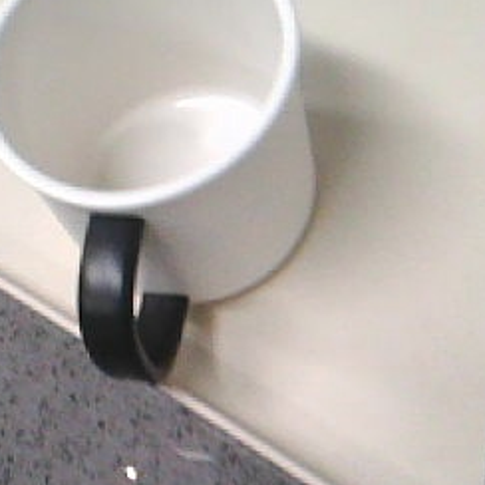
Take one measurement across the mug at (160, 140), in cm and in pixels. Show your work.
Real span ≈ 7.5 cm
Endpoints: (44, 196), (297, 75)
Apparent span = √((297 − 44)² + (196 − 75)²) = 280 px
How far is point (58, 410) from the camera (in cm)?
32.7
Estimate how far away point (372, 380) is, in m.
0.307
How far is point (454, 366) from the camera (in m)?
0.302
